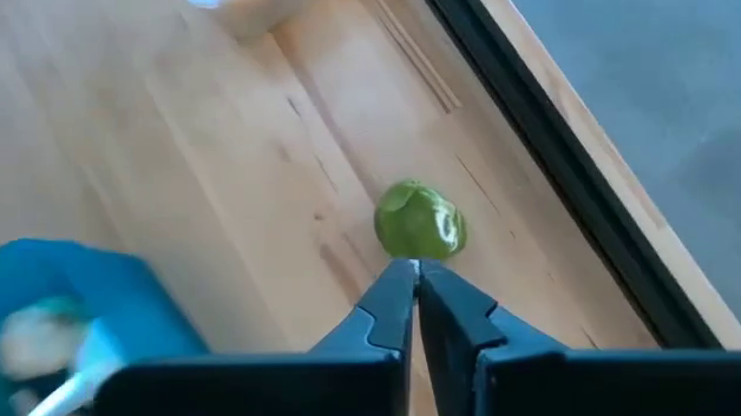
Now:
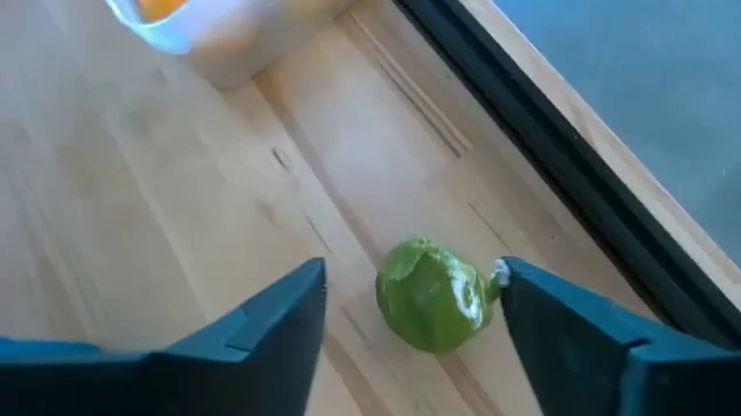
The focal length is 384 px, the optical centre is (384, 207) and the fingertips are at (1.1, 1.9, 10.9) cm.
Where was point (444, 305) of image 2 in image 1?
[428, 232]
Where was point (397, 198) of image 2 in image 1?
[394, 145]
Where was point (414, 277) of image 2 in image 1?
[405, 209]
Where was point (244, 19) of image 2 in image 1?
out of view
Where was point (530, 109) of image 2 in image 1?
[513, 78]
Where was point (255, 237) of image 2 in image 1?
[271, 172]
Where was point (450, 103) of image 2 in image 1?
[445, 65]
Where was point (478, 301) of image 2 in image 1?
[455, 230]
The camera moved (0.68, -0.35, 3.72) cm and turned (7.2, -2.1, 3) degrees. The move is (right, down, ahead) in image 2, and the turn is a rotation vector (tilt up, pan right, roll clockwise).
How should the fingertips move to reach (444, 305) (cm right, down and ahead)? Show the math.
In image 1: (428, 232)
Lens distortion: small
With the camera's turn undone = (428, 232) rotated by (-7.2, 2.1, -3) degrees = (446, 279)
Parallax in y = 279 − 305 = -26 px
Pixels from centre = 279 − 207 = 72 px
Depth = (focal length × move down − pixels from centre × move ahead) ÷ parallax = (384 × (-0.35) − 72 × 3.72) ÷ (-26) = (-134.4 − 267.84) ÷ (-26) = -402.24 ÷ (-26) = 15.5 cm
Right of the camera = (x − centre x) × depth ÷ focal length = (444 − 384) × 15.5 ÷ 384 = 2.4 cm
Down from the camera = (y − centre y) × depth ÷ focal length = (305 − 207) × 15.5 ÷ 384 = 4.0 cm
Offset = (right, down, depth) − fingertips = (2.4, 4.0, 15.5) − (1.1, 1.9, 10.9) = (1.3, 2.1, 4.6) cm
Is that point where the fingertips would close? no
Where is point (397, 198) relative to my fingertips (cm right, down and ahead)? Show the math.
In image 1: (394, 145)
Lens distortion: small
With the camera's turn undone = (394, 145) rotated by (-7.2, 2.1, -3) degrees = (406, 193)
Parallax in x = 406 − 397 = 9 px, too small to triangulate
Depth by eye ≈ 19.8 cm
Right of the camera = (x − centre x) × depth ÷ focal length = (397 − 384) × 19.8 ÷ 384 = 0.7 cm
Down from the camera = (y − centre y) × depth ÷ focal length = (198 − 207) × 19.8 ÷ 384 = -0.5 cm
Offset = (right, down, depth) − fingertips = (0.7, -0.5, 19.8) − (1.1, 1.9, 10.9) = (-0.4, -2.4, 8.9) cm
Is that point where the fingertips would close? no
